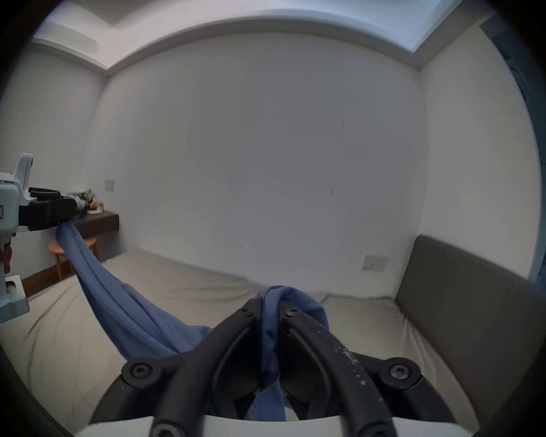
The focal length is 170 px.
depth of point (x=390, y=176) Around 898 mm.
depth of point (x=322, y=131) Around 914 mm.
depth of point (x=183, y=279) Around 901 mm.
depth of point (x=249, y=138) Around 958 mm.
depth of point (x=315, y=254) Around 1004 mm.
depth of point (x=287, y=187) Around 972 mm.
